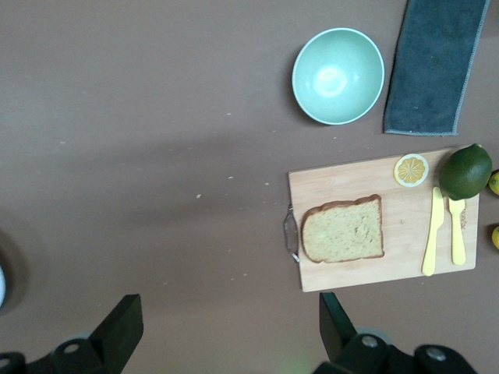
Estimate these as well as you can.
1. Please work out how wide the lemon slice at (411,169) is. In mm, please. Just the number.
59
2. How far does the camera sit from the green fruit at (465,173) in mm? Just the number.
458
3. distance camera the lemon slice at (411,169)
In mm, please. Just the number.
513
